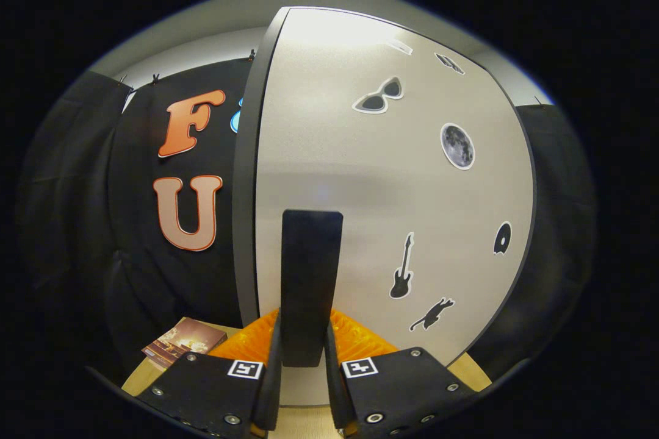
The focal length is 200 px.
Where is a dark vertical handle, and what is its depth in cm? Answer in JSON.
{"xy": [310, 226], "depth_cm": 9.5}
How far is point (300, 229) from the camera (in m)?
0.10
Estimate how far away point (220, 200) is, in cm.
61.3
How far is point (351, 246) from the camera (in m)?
0.12
